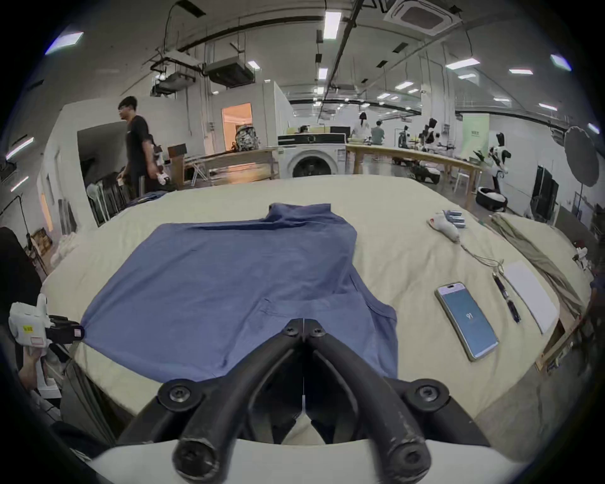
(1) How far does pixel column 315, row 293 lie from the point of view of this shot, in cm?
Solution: 28.9cm.
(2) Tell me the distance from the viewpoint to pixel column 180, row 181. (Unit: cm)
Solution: 407.7cm.
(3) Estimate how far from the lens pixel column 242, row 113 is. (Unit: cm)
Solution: 510.6cm.
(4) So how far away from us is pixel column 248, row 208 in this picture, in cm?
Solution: 63.8cm.
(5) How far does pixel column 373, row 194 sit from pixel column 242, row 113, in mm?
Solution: 6687mm.
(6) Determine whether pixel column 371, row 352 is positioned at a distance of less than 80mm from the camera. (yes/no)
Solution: No.
